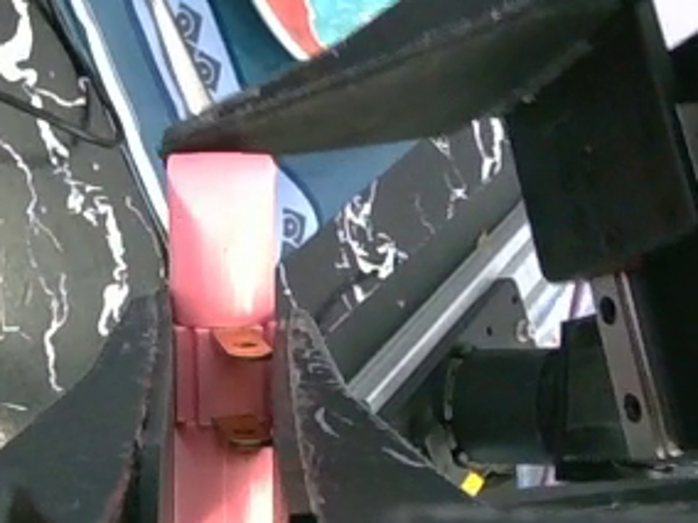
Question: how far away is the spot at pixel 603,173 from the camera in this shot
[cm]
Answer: 18.8cm

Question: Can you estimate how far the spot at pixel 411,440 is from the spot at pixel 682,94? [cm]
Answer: 11.1cm

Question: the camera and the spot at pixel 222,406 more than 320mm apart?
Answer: nope

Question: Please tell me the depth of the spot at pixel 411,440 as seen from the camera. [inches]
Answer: 3.8in

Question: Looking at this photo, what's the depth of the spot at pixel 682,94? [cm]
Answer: 18.0cm

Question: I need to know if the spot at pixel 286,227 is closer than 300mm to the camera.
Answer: nope

